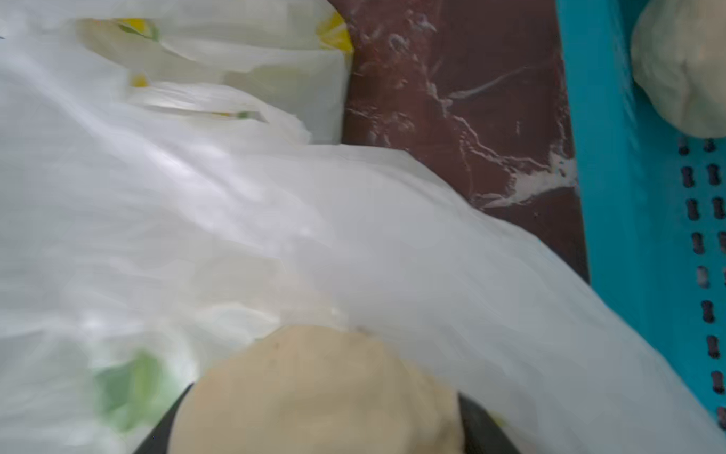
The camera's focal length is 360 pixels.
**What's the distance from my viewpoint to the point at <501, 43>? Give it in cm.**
23.3

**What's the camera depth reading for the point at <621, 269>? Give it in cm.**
12.3

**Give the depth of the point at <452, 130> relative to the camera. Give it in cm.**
24.7

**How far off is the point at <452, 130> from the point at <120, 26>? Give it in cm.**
20.4

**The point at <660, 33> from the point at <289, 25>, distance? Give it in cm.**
18.6

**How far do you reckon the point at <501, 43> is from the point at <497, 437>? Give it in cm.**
22.2

